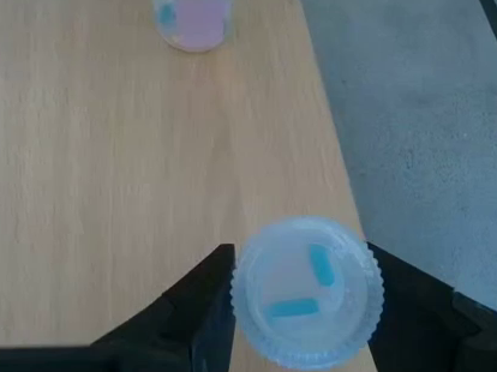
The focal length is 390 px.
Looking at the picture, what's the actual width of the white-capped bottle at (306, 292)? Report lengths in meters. 0.031 m
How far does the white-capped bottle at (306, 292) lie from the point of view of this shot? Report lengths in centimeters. 8.0 cm
